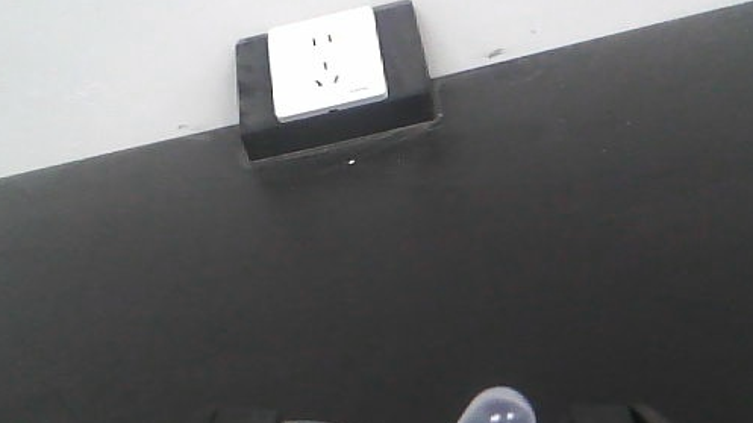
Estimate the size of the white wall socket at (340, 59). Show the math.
Physical size ≈ 8.7 cm
Edges: (271, 76), (379, 51)
Apparent size = √((379 − 271)² + (76 − 51)²) = 111 px
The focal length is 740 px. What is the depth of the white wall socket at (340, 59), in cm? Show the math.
Distance = focal length × physical size / apparent size = 740 × 8.7 / 111 = 58.0 cm
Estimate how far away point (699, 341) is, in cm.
31.5
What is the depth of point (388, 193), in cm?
49.2
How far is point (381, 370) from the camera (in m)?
0.347
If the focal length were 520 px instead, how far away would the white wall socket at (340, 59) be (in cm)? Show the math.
Distance = focal length × physical size / apparent size = 520 × 8.7 / 111 = 40.8 cm
